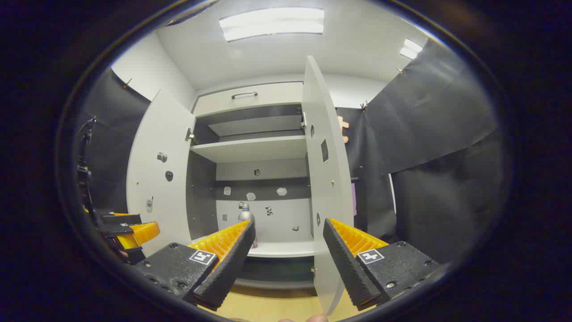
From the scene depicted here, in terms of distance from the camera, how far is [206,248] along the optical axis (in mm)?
76

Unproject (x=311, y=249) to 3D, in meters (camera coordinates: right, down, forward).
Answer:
(0.101, 0.401, 0.488)

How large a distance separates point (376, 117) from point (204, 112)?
113.1 cm

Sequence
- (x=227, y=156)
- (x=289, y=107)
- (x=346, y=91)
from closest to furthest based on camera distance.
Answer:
(x=289, y=107)
(x=227, y=156)
(x=346, y=91)

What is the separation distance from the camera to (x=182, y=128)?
0.408 m

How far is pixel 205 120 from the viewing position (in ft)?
1.765

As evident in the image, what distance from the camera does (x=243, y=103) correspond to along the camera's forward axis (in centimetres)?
50.8

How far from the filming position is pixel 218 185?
71.6cm

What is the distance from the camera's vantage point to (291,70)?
1.464 m

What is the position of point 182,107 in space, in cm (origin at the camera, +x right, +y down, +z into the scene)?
(-39.2, -24.4, 39.4)

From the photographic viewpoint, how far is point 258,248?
510 mm

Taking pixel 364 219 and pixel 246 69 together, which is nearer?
pixel 364 219

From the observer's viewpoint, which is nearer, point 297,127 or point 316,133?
point 316,133

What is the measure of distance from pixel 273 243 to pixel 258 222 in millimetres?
151

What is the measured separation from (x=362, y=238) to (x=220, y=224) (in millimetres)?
783

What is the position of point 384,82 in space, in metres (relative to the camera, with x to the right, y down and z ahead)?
(1.477, -1.407, 1.455)

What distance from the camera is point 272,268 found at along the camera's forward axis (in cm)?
50.8

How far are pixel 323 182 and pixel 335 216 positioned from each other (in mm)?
94

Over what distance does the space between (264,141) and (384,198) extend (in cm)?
95.5

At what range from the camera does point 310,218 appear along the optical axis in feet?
2.234

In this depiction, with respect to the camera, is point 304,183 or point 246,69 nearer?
point 304,183

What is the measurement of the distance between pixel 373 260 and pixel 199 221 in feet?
2.138

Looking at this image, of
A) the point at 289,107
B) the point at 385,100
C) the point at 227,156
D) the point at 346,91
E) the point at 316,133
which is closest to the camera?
the point at 316,133
